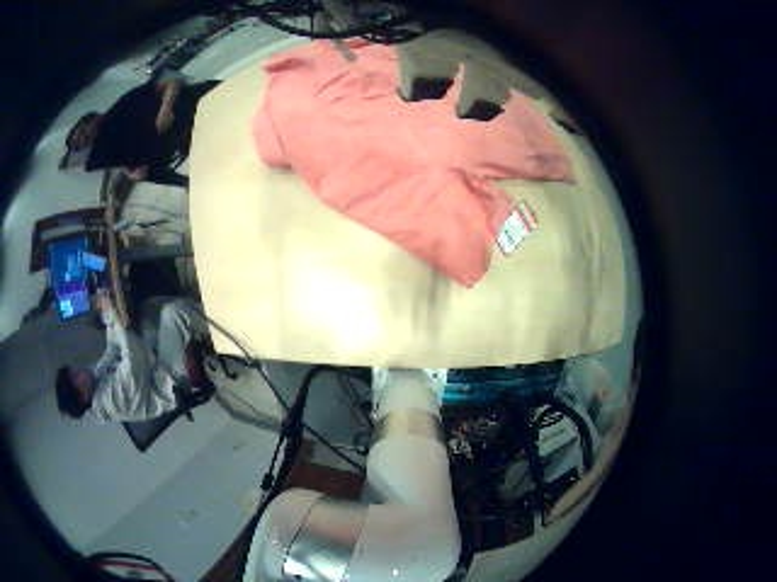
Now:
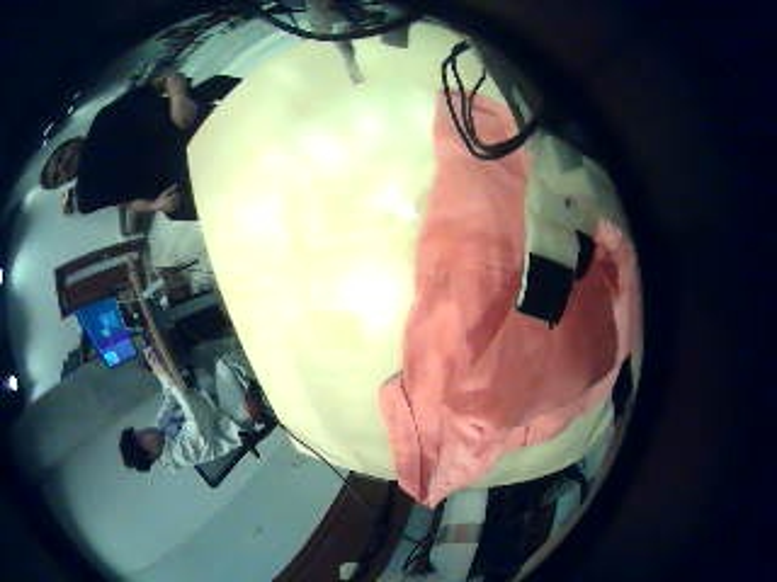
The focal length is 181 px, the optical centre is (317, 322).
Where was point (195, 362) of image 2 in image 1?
[143, 313]
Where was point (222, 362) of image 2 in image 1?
[168, 307]
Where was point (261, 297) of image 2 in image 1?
[217, 170]
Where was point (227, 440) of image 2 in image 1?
[160, 396]
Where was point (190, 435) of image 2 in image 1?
[123, 376]
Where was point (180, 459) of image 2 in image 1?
[110, 406]
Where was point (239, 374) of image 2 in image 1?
[182, 322]
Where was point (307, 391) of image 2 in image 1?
[230, 240]
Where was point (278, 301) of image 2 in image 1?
[227, 168]
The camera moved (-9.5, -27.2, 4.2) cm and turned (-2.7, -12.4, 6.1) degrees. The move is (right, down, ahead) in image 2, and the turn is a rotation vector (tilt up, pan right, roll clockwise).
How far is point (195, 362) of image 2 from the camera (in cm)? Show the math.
Same point in image 1: (143, 313)
Lens distortion: too large to triangulate
Estimated depth ≈ 111.2 cm
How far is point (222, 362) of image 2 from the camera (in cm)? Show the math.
Same point in image 1: (168, 307)
Lens distortion: too large to triangulate
Estimated depth ≈ 91.1 cm
